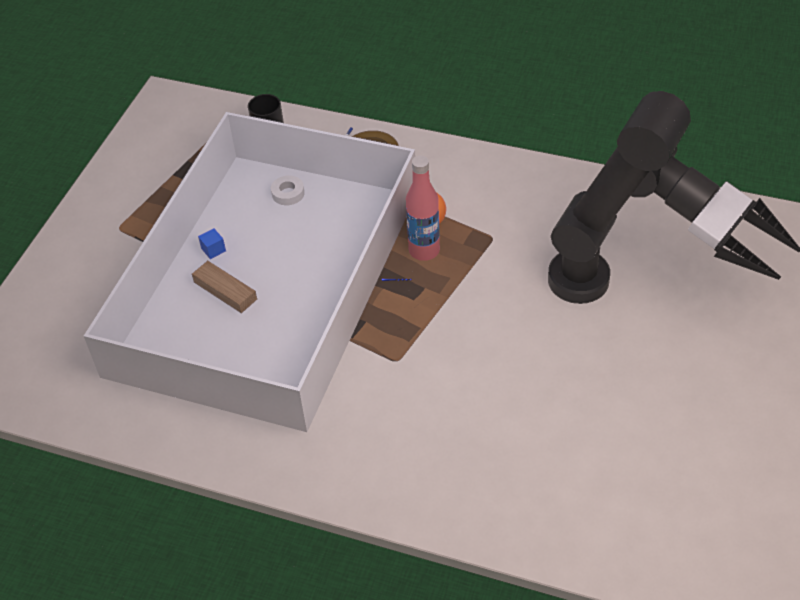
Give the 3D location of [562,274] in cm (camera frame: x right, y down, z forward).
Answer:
(29.9, -4.7, 224.4)

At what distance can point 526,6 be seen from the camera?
4.30 m

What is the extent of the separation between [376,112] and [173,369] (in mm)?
2058

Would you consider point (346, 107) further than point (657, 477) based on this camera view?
Yes

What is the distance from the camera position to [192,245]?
2.38 m

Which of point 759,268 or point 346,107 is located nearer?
point 759,268

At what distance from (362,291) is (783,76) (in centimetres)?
232.9

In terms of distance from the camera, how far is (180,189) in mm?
2313

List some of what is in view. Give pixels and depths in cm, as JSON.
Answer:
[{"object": "cube", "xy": [212, 243], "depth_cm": 232.8}, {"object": "bottle", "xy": [422, 213], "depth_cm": 222.9}]

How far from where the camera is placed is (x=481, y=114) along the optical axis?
394.4 centimetres

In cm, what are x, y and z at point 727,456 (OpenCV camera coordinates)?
(54.2, 25.9, 201.7)

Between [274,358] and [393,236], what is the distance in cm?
34.8

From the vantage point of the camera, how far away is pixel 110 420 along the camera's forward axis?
2.12 meters

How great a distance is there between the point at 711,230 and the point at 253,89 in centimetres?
240.2

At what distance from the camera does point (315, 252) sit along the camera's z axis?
2350 millimetres

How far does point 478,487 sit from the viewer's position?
200.1cm

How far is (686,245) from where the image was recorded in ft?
7.62

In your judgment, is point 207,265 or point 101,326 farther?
point 207,265
